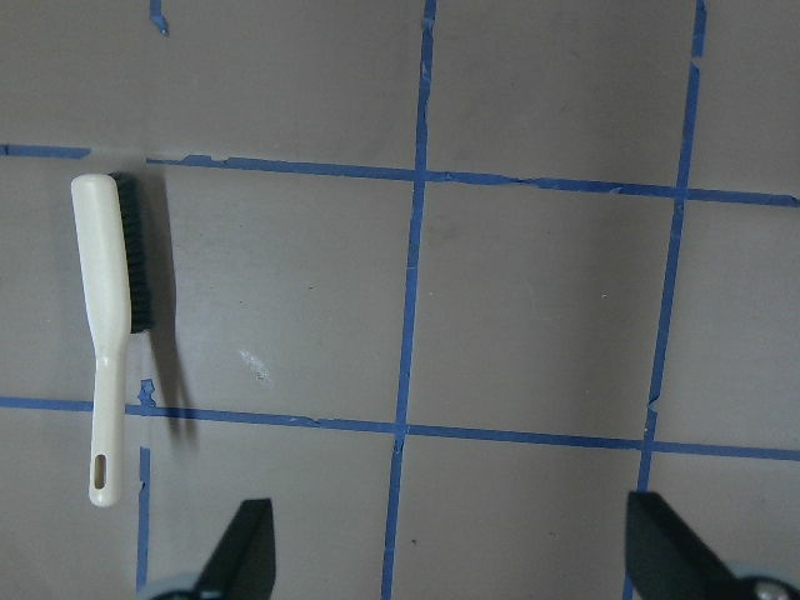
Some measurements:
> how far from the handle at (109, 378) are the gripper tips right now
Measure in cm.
42.4 cm.
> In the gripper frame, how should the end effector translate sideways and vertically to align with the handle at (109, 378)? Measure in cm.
26.2 cm left / 4.5 cm down.
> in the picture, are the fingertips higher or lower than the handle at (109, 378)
Lower.
